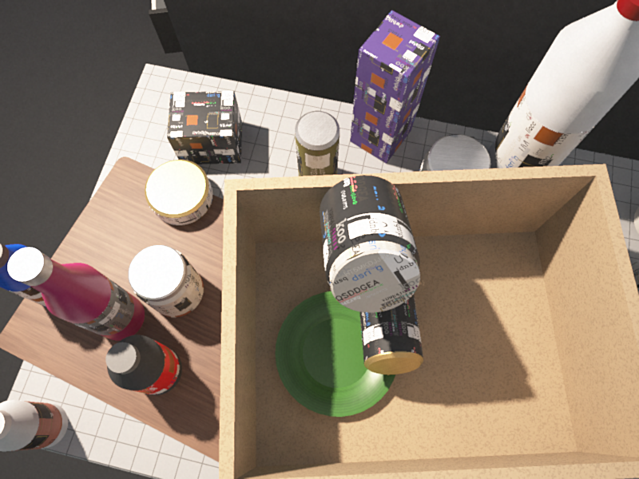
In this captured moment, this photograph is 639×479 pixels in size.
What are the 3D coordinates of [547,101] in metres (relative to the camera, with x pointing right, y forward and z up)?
(0.243, 0.560, 0.147)

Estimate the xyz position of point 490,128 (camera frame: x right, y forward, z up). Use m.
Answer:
(0.309, 0.956, 0.202)

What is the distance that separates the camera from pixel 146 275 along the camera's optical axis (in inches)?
23.31

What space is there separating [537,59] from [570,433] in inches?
20.34

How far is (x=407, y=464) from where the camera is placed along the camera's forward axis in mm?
544

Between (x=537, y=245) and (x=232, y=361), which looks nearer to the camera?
(x=232, y=361)

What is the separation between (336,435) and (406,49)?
0.45 m

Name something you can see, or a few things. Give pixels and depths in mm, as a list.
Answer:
- box (205, 127): 680 mm
- bottle (79, 294): 515 mm
- plate (327, 358): 647 mm

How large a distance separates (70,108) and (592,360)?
145.1 centimetres

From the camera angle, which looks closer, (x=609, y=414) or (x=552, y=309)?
(x=609, y=414)

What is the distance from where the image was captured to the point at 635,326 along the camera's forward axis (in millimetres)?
496

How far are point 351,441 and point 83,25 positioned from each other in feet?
4.96

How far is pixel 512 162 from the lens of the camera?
0.68 m

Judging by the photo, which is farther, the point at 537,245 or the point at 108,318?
the point at 537,245

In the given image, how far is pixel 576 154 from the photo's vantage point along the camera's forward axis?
751mm

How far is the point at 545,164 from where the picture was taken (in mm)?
652

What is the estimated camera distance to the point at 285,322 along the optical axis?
0.65m

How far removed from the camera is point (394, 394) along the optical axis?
636mm
